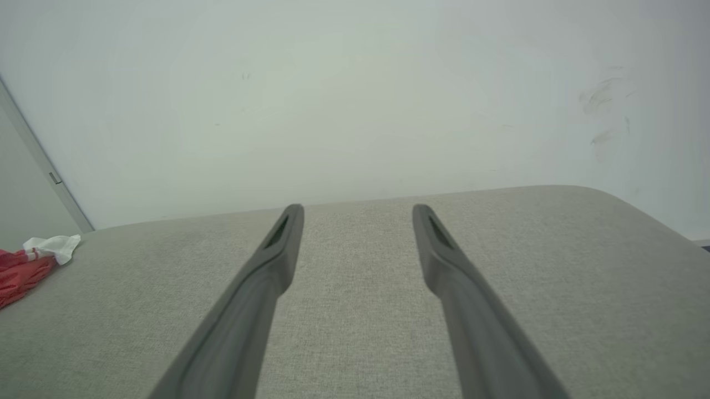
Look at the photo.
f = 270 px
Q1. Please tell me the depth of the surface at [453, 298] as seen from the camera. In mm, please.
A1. 73 millimeters.

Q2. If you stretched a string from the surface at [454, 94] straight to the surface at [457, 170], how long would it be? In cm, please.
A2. 17 centimeters.

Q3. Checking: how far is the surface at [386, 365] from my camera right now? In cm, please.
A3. 22 centimeters.

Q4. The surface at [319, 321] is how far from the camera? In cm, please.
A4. 27 centimeters.

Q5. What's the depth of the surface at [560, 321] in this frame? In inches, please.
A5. 9 inches.

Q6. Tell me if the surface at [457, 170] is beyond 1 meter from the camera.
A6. No.

